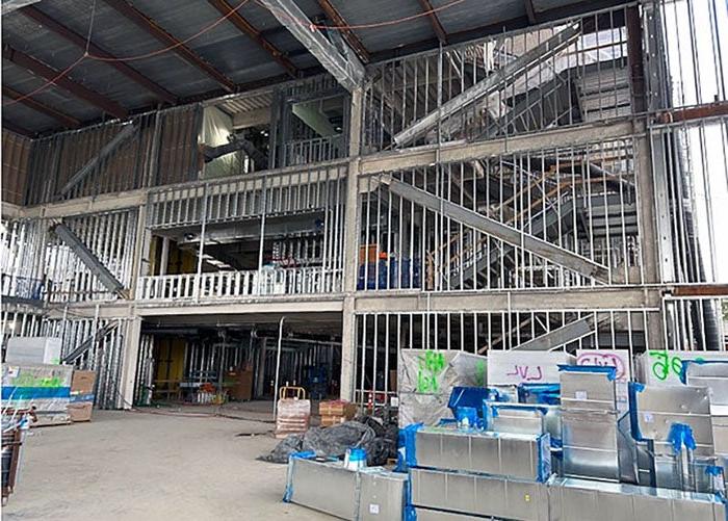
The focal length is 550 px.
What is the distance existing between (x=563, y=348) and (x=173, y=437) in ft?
26.2

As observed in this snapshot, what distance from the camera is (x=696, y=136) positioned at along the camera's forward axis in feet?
35.1

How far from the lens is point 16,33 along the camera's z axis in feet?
47.9

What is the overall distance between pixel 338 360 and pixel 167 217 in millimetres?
12775

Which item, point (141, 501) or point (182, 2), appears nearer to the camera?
point (141, 501)

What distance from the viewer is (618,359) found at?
852cm

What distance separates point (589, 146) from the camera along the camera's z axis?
11688mm

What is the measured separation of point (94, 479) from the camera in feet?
22.7

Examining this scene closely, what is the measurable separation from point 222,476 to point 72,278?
13575mm

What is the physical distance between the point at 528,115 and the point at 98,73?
12.6 metres

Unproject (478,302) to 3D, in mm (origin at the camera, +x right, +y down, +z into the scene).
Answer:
(2469, 894, 11727)

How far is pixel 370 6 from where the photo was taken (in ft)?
42.3

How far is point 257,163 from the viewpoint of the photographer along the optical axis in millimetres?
19281

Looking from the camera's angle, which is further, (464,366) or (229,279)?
(229,279)

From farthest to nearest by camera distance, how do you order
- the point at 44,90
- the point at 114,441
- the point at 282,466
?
the point at 44,90 → the point at 114,441 → the point at 282,466

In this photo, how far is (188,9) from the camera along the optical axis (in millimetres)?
13469

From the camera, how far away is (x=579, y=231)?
46.3ft

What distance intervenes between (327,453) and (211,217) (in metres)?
10.2

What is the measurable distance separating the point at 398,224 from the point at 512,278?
10.8 feet

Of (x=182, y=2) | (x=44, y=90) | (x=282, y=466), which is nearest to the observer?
(x=282, y=466)

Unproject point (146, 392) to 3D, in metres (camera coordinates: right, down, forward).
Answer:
(-7.38, 4.47, 18.48)

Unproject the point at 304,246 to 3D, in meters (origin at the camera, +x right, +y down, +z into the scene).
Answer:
(-1.91, -0.43, 17.42)
